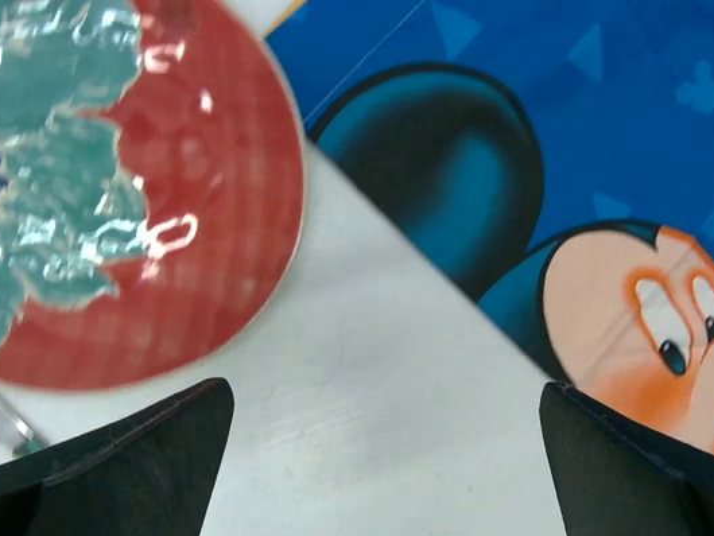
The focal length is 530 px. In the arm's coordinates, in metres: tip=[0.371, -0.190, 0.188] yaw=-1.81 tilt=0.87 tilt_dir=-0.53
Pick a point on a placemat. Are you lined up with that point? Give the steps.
Placemat: pixel (628, 175)
Spot straight below the gripper: (304, 344)
Offset right in the picture ~ 0.217 m
Offset up in the picture ~ 0.111 m
Picture right, in the arm's axes = (cos(yaw), sin(yaw)) = (cos(-1.81), sin(-1.81)) = (-0.237, -0.972)
Picture up, in the arm's axes = (-sin(yaw), cos(yaw)) = (0.972, -0.237)
Move = offset right * picture right + offset up * picture up = 0.217 * (-0.237, -0.972) + 0.111 * (0.972, -0.237) = (0.056, -0.237) m
Goal = tip + move = (0.371, -0.190) + (0.056, -0.237) = (0.427, -0.427) m
Distance to move = sqrt(0.056**2 + (-0.237)**2) = 0.244 m
Lined up (within 0.02 m)? 0.244 >= 0.02, so no
